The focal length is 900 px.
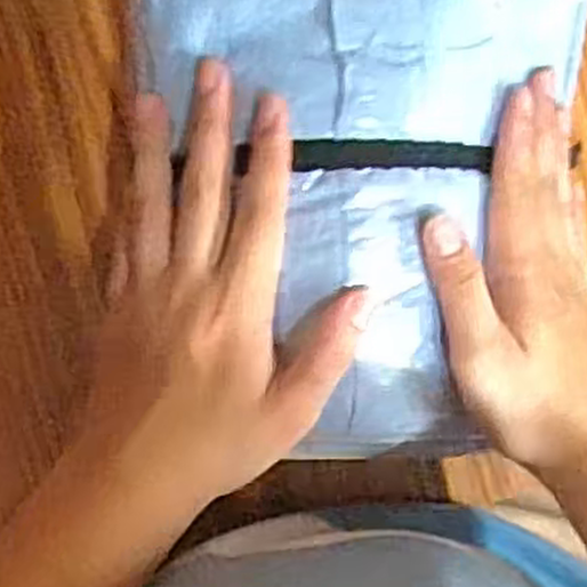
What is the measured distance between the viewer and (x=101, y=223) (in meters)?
0.47

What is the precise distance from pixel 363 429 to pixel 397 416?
0.056ft

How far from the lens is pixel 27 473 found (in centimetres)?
46.7

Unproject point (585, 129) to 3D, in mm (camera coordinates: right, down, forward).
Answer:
(165, -93, 507)

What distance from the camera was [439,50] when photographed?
39.6cm

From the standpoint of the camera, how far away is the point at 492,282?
0.40 metres

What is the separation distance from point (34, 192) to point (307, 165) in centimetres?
15.4

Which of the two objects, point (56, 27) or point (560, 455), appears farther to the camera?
point (56, 27)

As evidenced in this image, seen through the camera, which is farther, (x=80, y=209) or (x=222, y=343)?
(x=80, y=209)

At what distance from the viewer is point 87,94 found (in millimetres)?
474

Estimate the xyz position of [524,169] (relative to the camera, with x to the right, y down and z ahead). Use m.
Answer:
(0.107, -0.057, 0.413)

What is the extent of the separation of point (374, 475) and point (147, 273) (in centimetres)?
17.2

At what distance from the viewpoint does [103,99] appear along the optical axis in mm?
474

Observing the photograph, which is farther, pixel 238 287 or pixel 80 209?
pixel 80 209

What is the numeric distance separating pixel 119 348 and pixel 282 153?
4.51 inches

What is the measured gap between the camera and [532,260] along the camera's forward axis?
0.40m

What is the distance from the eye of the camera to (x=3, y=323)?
46.8 centimetres

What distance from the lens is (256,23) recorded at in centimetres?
38.9

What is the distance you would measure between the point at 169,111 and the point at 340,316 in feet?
0.40

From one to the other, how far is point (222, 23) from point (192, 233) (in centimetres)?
9.0

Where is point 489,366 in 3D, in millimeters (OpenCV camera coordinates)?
(84, 31, 380)
